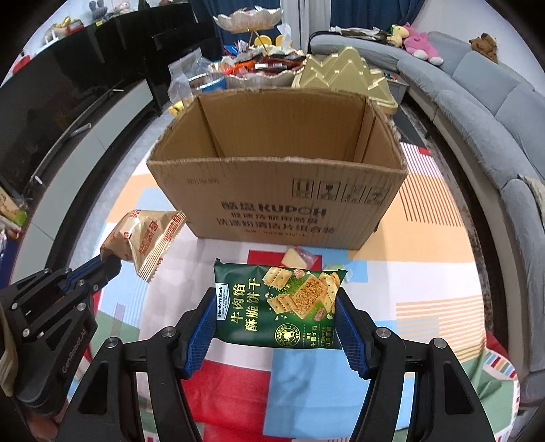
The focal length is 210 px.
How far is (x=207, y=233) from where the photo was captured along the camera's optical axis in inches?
10.78

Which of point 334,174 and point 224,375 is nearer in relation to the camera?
point 334,174

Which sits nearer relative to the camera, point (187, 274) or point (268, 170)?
point (268, 170)

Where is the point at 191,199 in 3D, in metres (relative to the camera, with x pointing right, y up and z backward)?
(-0.086, 0.036, -0.202)

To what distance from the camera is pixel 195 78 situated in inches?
12.77

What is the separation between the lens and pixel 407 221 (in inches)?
11.29

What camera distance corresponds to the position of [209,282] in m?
0.261

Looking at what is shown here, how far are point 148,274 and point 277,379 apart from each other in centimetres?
18.1

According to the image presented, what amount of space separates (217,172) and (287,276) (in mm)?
105

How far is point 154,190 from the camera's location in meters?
0.355

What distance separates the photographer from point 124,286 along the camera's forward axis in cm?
26.2

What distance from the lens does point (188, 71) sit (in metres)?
0.416

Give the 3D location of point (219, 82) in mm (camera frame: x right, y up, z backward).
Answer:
(-101, 272, -294)

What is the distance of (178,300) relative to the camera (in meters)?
0.251

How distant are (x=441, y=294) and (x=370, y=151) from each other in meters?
0.227

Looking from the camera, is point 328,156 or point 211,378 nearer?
point 211,378

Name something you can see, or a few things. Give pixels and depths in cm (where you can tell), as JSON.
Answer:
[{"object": "green cracker packet", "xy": [278, 306], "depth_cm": 10.8}, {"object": "grey sofa", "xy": [493, 112]}, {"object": "box", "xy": [276, 211], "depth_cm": 20.6}, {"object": "gold tray", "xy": [344, 73], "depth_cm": 27.8}]

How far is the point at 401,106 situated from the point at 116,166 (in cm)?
219.5
